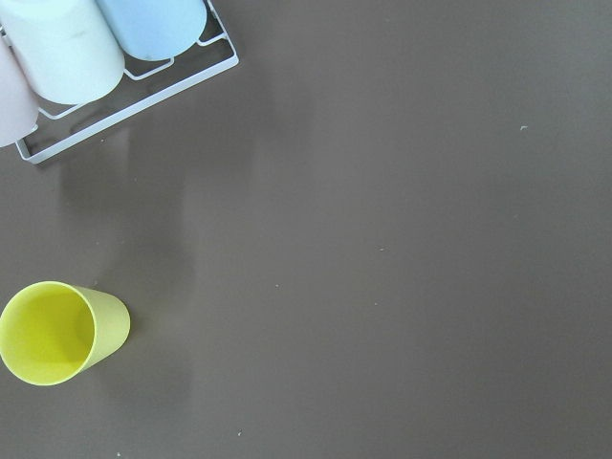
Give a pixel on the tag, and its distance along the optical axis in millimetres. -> no tag visible
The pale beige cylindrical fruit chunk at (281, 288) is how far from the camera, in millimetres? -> not visible
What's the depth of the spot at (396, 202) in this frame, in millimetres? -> about 408 mm
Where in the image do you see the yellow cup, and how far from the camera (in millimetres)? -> (59, 330), 371 mm
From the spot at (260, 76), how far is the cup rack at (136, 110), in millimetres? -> about 125 mm
